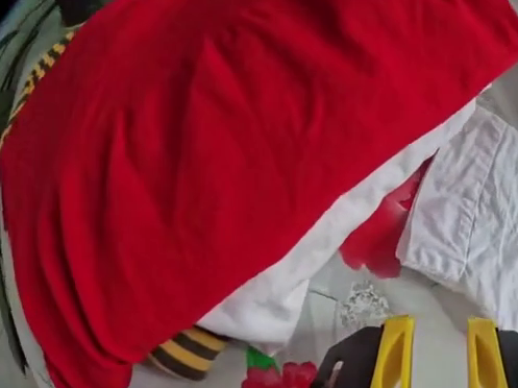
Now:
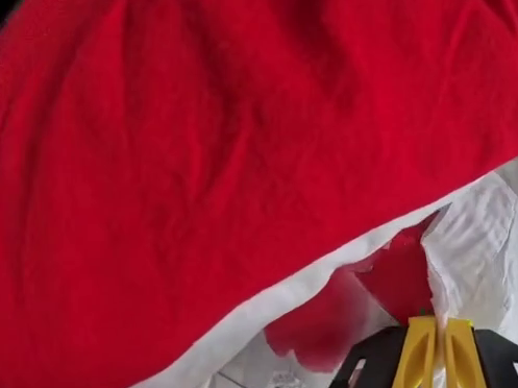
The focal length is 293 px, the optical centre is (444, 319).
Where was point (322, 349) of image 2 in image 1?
[386, 260]
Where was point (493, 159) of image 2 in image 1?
[472, 86]
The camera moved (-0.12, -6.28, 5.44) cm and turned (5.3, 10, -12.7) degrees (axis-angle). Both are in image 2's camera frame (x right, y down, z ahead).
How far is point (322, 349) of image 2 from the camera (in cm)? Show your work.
In image 1: (386, 260)
Lens distortion: too large to triangulate
Estimated depth: about 18.4 cm
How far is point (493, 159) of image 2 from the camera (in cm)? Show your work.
In image 1: (472, 86)
Lens distortion: too large to triangulate
Estimated depth: about 12.7 cm
